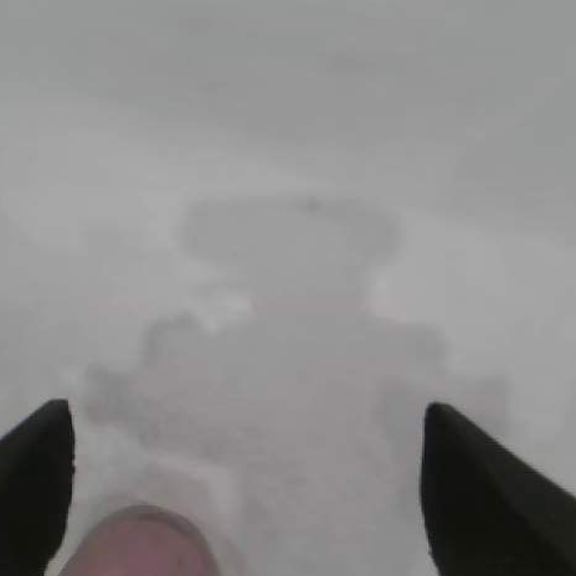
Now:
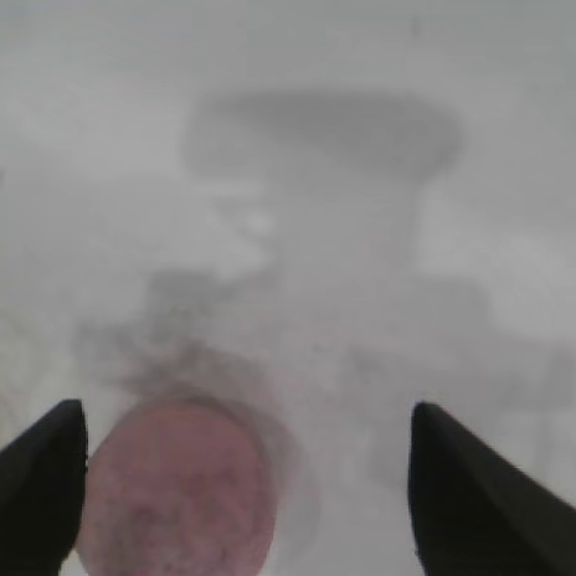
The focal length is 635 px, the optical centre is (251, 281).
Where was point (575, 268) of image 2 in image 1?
[451, 391]
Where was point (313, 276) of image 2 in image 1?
[245, 404]
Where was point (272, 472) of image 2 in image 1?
out of view
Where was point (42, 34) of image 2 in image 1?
[24, 218]
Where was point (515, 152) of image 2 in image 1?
[397, 300]
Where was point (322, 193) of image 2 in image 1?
[249, 336]
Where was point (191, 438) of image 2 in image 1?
[145, 550]
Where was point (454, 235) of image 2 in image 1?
[356, 366]
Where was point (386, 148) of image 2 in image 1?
[298, 299]
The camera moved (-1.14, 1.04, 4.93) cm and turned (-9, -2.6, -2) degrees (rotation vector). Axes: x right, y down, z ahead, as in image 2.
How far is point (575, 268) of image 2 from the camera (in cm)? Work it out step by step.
In image 1: (451, 391)
Lens distortion: small
With the camera's turn undone = (451, 391) rotated by (9, 2.6, 2) degrees = (478, 298)
Parallax in x = 478 - 575 = -97 px
Pixels from centre = 478 - 251 = 227 px
Depth = (focal length · move right - pixels from centre · move ahead) / parallax = (635 · (-1.14) - 227 · 4.93) / (-97) = (-723.9 - 1119.11) / (-97) = -1843.01 / (-97) = 19.0 cm
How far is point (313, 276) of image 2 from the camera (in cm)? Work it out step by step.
In image 1: (245, 404)
Lens distortion: small
With the camera's turn undone = (245, 404) rotated by (9, 2.6, 2) degrees = (271, 303)
Parallax in x = 271 - 313 = -42 px
Pixels from centre = 271 - 251 = 20 px
Depth = (focal length · move right - pixels from centre · move ahead) / parallax = (635 · (-1.14) - 20 · 4.93) / (-42) = (-723.9 - 98.6) / (-42) = -822.5 / (-42) = 19.6 cm
